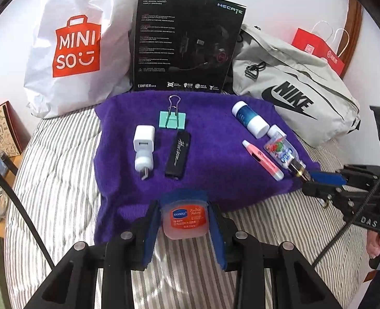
Give the depth of the white Miniso bag @ (x=74, y=51) relative to the camera. (Unit: cm) No need to be exact. Answer: 16 centimetres
Give the depth of the green binder clip @ (x=172, y=119) relative to the camera. (Unit: cm) No need to be exact. Answer: 25 centimetres
Give the depth of the blue-and-white bottle @ (x=250, y=119) relative to the camera. (Unit: cm) No need to be exact. Answer: 27 centimetres
Give the depth of the black lighter @ (x=178, y=154) relative to the camera. (Unit: cm) No need to be exact. Answer: 21 centimetres
